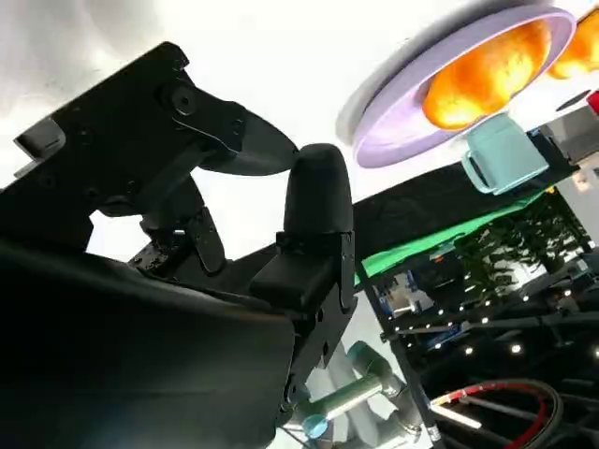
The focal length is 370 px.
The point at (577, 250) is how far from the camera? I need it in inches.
143.7 inches
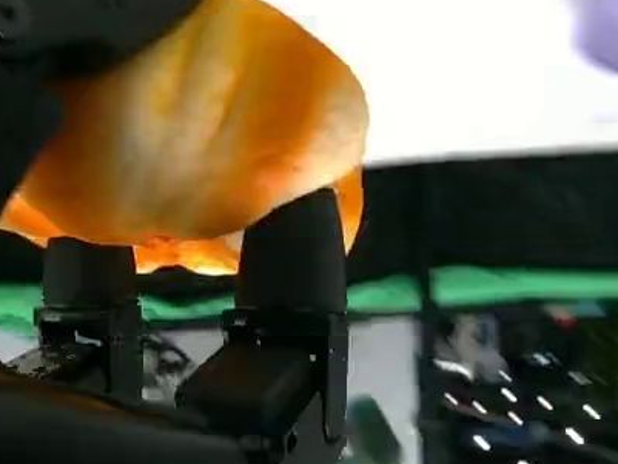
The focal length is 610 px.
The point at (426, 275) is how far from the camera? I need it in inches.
32.7 inches
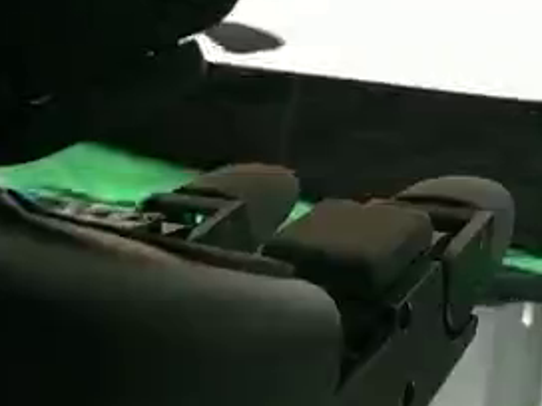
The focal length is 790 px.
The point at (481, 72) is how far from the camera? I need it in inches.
19.7 inches
